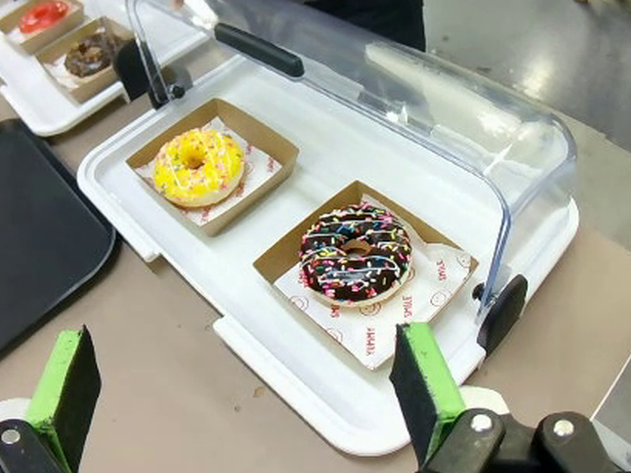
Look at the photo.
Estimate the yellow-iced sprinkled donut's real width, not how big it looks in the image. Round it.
9 centimeters
